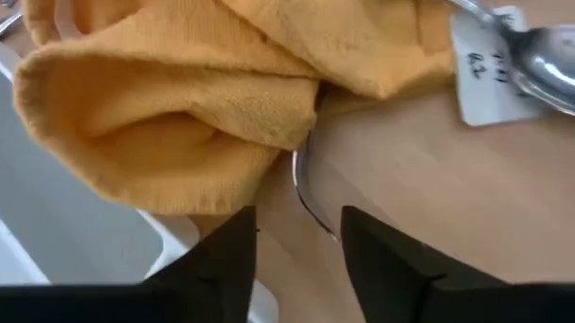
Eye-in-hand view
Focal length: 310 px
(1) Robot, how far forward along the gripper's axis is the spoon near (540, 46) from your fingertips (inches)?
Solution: 1.6 in or so.
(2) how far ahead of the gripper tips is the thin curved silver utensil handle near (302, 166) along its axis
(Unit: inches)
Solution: Roughly 2.3 in ahead of the tips.
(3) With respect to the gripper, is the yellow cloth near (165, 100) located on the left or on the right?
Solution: The answer is left.
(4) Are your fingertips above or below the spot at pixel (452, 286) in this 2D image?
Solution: In the 2D image, the fingertips are above the spot at pixel (452, 286).
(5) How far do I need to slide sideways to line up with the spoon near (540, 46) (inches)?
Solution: Estimate: 4.0 in right.
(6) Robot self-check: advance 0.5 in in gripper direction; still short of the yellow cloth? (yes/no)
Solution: yes
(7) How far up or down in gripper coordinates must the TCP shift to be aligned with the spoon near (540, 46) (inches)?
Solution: It's 2.3 in up in the gripper's frame.
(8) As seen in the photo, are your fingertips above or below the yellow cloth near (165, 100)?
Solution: The fingertips appear below the yellow cloth near (165, 100) in the photo.
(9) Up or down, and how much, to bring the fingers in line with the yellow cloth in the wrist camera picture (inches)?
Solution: Should be 1.5 in up.
